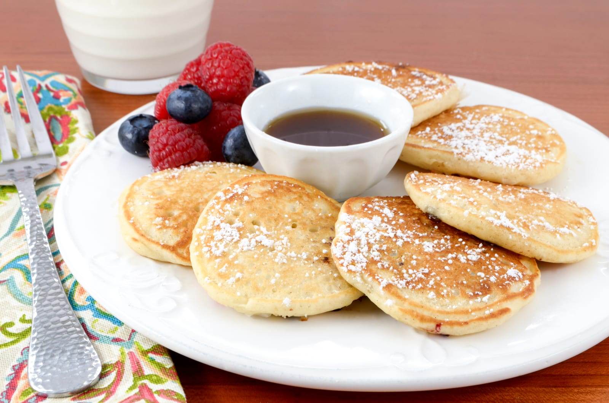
[request] What's the real length of the white ceramic bowl, longest dimension?
[reply] 6.8 cm
[request] The raspberry at (227, 72) less wide than 4 cm? Answer yes or no.
[reply] Yes
[request] depth from camera for the mini pancake at (429, 268)
[reply] 30.9 cm
[request] Of the blueberry at (188, 104) and the fork handle, which sits deeper in the scene?
[reply] The blueberry
[request] How much does the mini pancake at (429, 268) measure along its longest side?
[reply] 7.0 cm
[request] I want to know how far the raspberry at (227, 72) is from the fork handle at (53, 315).
[reply] 13.7 cm
[request] Tell me the width of the blueberry at (188, 104) in the real world.
[reply] 1.7 cm
[request] Depth estimate for the raspberry at (227, 72), please.
[reply] 39.7 cm
